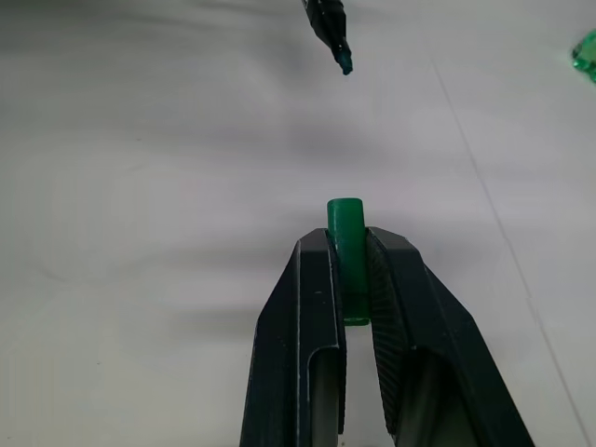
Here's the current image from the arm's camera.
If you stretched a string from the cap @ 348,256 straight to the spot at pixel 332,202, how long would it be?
approx. 17 millimetres
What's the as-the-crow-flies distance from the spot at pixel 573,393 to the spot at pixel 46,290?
approx. 294 millimetres
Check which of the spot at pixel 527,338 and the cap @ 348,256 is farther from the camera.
the spot at pixel 527,338
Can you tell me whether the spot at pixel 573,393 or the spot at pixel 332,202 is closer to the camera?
the spot at pixel 332,202
